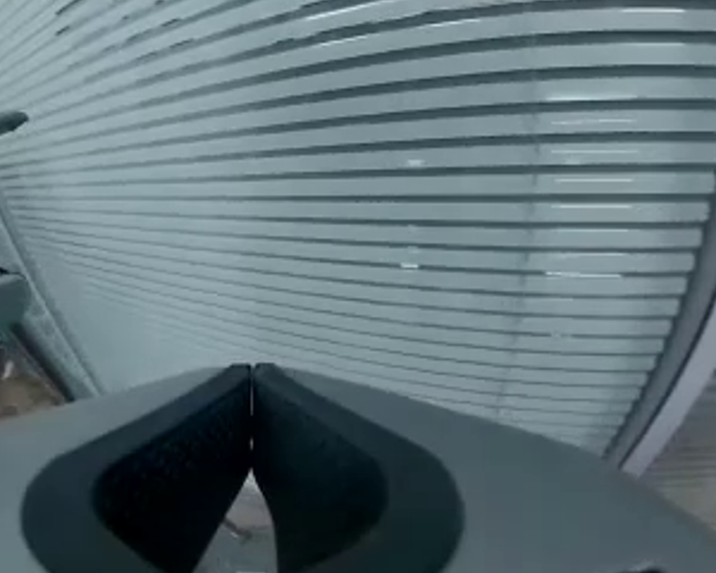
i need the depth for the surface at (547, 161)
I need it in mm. 209 mm
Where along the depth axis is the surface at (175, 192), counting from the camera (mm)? 312 mm
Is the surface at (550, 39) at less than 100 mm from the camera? no
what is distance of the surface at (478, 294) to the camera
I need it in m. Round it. 0.28 m
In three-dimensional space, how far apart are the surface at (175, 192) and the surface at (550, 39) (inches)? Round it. 13 in
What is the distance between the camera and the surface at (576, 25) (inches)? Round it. 6 in
